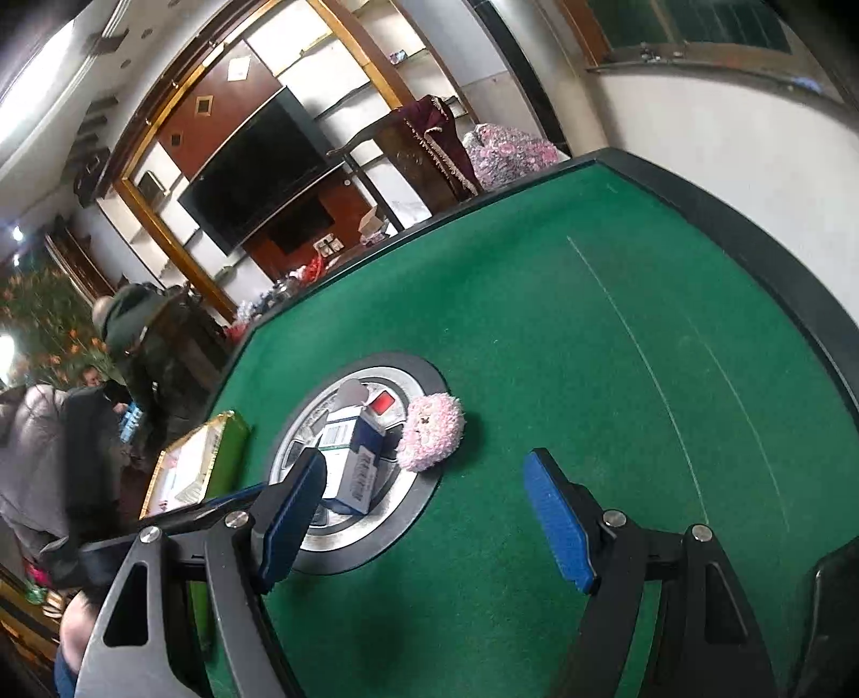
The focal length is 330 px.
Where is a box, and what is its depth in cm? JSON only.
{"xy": [349, 473], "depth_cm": 21.4}
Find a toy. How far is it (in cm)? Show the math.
Position in the image: (432, 433)
Opposite edges: (421, 472), (444, 392)
Size in pixels = sqrt((444 - 421)**2 + (472 - 392)**2) = 83 px
Physical size ~ 5.5 cm
Depth = focal length * physical size / size in pixels = 330 * 5.5 / 83 = 21.9 cm
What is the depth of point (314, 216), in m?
2.08
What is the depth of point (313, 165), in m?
1.73
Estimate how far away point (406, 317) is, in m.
0.38
